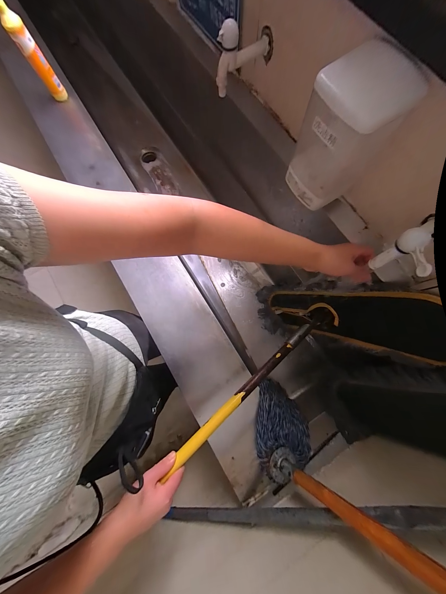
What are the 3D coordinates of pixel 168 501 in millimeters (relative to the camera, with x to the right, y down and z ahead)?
(-93, 353, 343)

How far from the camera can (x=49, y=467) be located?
178mm

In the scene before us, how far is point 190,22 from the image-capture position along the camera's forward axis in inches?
21.18

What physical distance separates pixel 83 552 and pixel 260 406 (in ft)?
1.368

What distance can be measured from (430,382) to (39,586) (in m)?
0.664

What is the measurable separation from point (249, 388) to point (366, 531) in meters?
0.267

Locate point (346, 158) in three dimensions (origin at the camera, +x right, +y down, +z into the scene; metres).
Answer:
(0.215, -0.242, 0.346)

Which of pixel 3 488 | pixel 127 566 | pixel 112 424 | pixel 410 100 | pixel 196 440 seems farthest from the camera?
pixel 127 566

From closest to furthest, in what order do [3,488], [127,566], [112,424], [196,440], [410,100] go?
[3,488] < [410,100] < [112,424] < [196,440] < [127,566]

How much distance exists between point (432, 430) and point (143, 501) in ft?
1.793

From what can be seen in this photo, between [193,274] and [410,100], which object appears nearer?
[410,100]

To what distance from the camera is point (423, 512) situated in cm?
29.4

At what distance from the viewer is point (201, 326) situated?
2.028ft

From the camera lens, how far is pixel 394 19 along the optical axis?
0.784 feet

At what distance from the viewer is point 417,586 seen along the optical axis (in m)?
0.275

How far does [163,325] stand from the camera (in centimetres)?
62.8

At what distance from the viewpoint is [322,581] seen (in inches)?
13.43

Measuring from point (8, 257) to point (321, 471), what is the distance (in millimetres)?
756

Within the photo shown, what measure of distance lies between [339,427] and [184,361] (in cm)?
48.1

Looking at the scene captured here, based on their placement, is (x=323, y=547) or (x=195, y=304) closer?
(x=323, y=547)

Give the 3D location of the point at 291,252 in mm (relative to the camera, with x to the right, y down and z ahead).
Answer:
(114, -75, 331)

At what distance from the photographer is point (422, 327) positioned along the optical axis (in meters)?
0.489

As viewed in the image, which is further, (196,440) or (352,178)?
(196,440)
